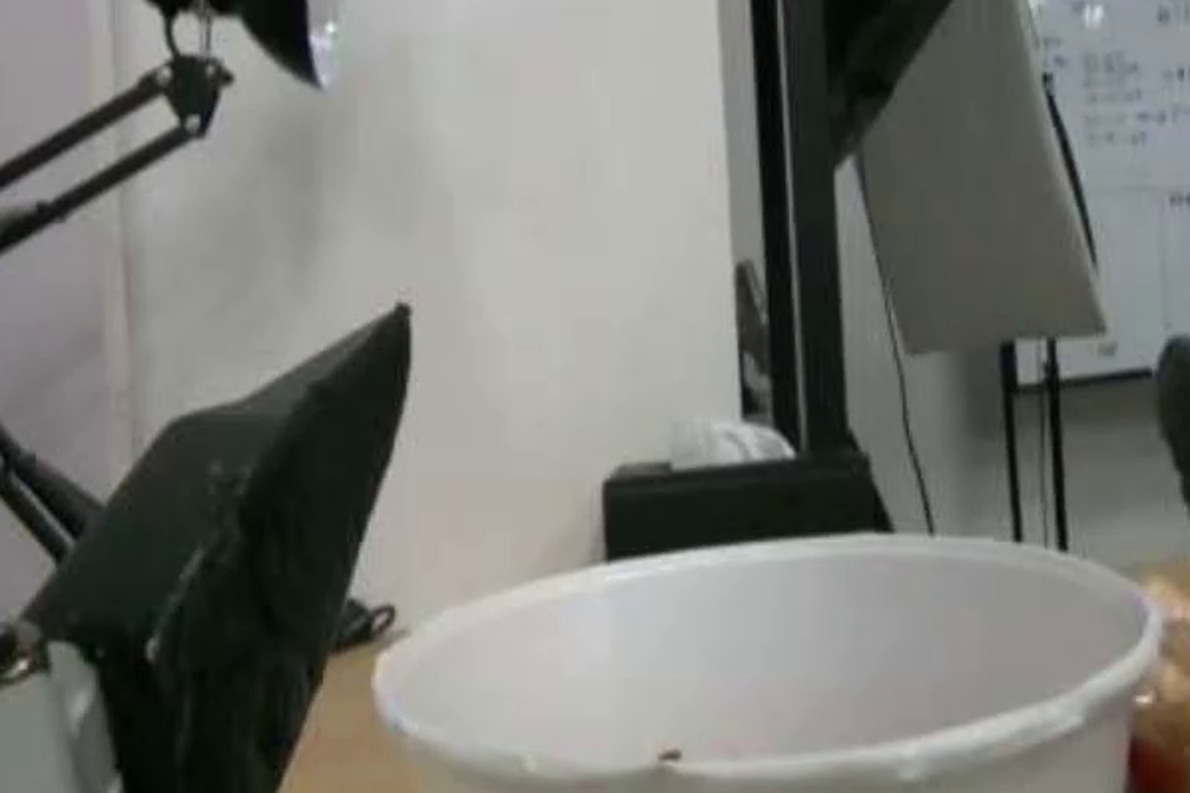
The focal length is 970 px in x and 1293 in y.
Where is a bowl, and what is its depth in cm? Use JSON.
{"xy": [764, 766], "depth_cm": 20.6}
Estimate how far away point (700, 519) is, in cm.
71.5
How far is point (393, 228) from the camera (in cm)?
85.1
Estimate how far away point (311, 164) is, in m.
0.85
